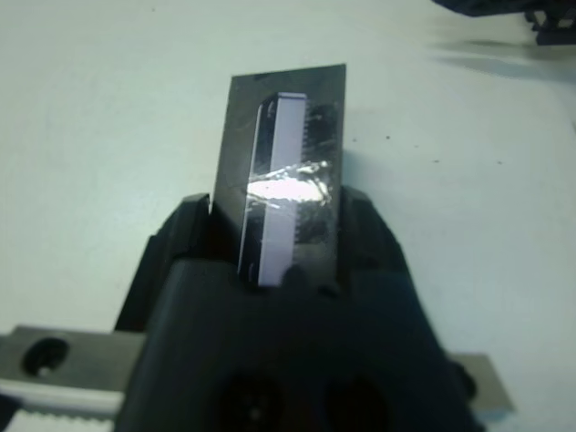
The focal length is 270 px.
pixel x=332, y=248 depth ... 90 mm
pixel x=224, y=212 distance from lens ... 99 mm
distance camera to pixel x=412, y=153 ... 165 mm
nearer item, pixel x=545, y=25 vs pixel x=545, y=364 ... pixel x=545, y=364
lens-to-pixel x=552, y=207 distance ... 151 mm
